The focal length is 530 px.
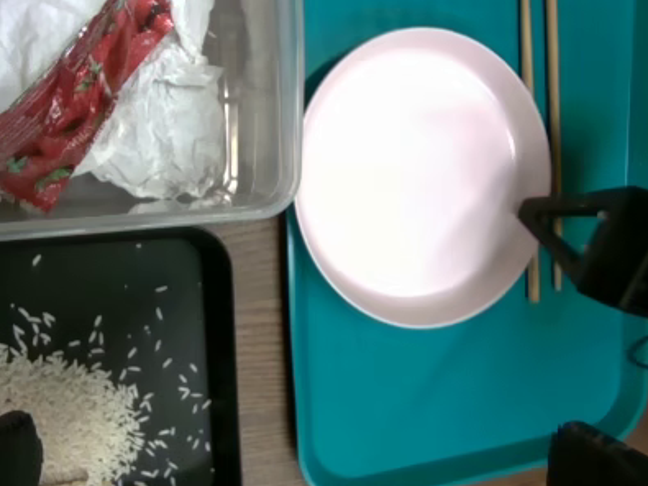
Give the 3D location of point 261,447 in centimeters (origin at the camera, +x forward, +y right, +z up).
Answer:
(34.6, -4.1, -13.4)

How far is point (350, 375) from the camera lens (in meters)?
0.36

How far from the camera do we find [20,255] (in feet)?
0.93

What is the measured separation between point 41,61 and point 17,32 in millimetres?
18

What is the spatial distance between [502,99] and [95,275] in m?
0.29

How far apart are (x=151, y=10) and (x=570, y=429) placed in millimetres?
271

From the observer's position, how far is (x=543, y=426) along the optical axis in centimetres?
42.8

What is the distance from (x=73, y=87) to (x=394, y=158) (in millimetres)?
200

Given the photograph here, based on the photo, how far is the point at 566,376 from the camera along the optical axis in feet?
1.42

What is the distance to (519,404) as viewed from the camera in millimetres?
417

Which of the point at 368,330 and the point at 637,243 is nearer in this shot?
the point at 637,243

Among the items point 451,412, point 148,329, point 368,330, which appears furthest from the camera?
point 451,412

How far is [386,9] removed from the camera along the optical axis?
349 millimetres

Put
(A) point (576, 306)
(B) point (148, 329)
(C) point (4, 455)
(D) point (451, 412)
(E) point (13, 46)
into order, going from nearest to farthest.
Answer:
1. (C) point (4, 455)
2. (E) point (13, 46)
3. (B) point (148, 329)
4. (D) point (451, 412)
5. (A) point (576, 306)

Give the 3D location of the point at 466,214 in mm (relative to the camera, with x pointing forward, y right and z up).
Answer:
(382, 100, 20)

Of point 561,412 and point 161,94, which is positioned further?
point 561,412

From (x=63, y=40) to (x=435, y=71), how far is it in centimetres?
23.0

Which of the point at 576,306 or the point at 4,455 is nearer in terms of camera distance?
the point at 4,455

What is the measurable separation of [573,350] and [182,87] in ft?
1.16

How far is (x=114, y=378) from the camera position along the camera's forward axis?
30.5 centimetres

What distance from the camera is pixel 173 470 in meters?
0.32

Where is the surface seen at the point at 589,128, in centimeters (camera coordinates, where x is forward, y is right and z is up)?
(41.9, 20.3, 8.7)

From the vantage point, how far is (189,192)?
0.30m
